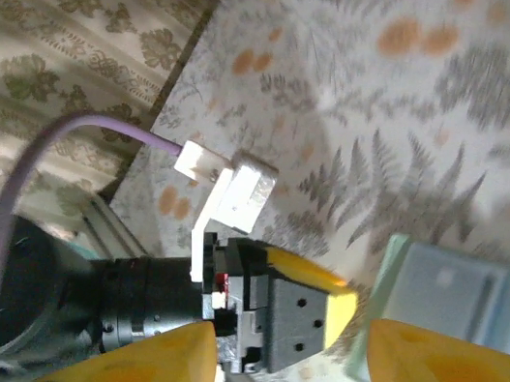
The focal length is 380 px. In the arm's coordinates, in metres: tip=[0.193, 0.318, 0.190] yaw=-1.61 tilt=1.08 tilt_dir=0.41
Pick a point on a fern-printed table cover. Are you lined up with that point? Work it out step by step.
Fern-printed table cover: at (416, 102)
Going straight down, the gripper lands at: (483, 365)
Error right in the picture ≈ -0.003 m
Error up in the picture ≈ 0.195 m
Picture right, in the arm's axes = (cos(yaw), sin(yaw)) = (cos(-1.61), sin(-1.61)) = (-0.039, -0.999)
Picture up, in the arm's axes = (-sin(yaw), cos(yaw)) = (0.999, -0.039)
Move = error right · picture right + error up · picture up = -0.003 · (-0.039, -0.999) + 0.195 · (0.999, -0.039) = (0.195, -0.005) m
New position = tip + move = (0.193, 0.318) + (0.195, -0.005) = (0.388, 0.313) m
Distance to move = √(0.195² + (-0.005)²) = 0.195 m
Lined up (within 0.02 m)? 0.195 ≥ 0.02, so no
